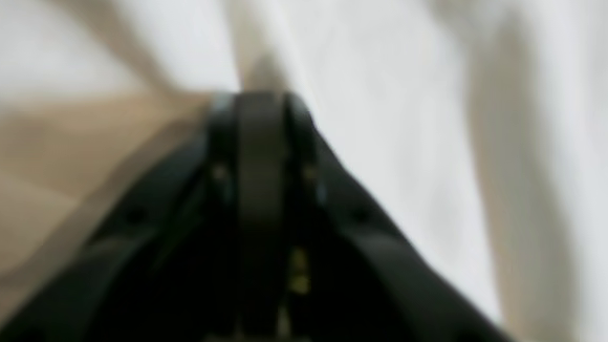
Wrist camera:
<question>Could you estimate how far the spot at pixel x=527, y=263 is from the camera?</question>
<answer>It's about 5.6 inches away.</answer>
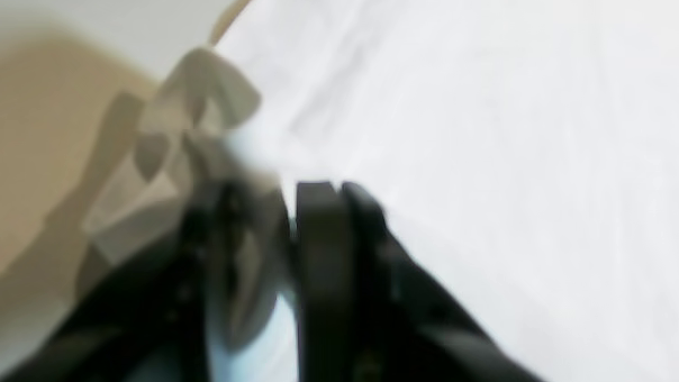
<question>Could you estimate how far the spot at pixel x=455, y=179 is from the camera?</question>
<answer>It's about 7.6 inches away.</answer>
